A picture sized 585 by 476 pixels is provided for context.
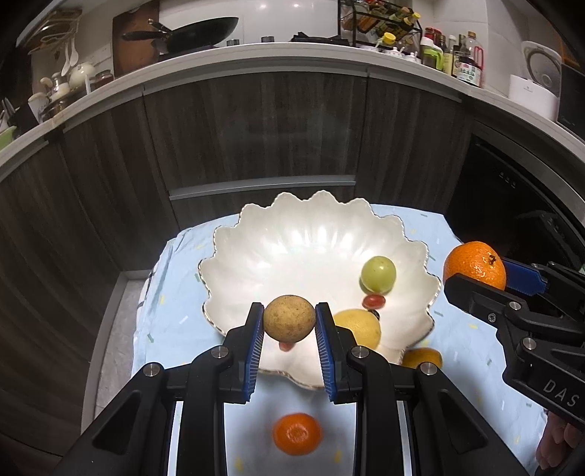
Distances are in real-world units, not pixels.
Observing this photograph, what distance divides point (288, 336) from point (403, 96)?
68.6cm

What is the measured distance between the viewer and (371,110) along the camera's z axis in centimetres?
53.7

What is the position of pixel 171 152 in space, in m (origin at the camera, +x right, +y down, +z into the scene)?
(-0.337, -0.244, 0.548)

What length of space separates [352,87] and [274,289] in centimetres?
53.5

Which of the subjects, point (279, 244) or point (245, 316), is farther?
point (279, 244)

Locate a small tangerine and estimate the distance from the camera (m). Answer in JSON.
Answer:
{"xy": [296, 433], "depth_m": 0.144}

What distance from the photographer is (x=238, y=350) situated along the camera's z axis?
8.0cm

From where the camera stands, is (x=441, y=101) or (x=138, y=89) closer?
(x=138, y=89)

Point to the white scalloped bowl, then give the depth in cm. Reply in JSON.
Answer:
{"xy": [292, 243], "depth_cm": 35.2}

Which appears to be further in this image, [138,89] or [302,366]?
[138,89]

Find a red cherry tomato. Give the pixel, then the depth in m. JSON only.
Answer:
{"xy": [373, 301], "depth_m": 0.269}

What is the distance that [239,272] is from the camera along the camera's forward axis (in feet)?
0.962

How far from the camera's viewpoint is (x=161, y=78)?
404 millimetres

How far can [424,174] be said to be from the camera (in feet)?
2.255

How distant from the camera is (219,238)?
28.7cm

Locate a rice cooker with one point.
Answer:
(538, 82)

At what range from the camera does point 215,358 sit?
72 mm

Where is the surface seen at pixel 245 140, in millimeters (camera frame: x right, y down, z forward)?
(-125, -261, 568)

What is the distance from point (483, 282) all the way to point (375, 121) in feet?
1.970

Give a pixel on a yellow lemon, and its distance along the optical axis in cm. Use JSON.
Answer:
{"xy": [361, 328], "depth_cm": 20.1}

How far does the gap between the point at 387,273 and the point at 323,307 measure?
188mm

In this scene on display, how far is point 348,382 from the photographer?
6.5cm

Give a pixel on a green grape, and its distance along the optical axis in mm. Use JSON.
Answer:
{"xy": [378, 273], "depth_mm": 270}
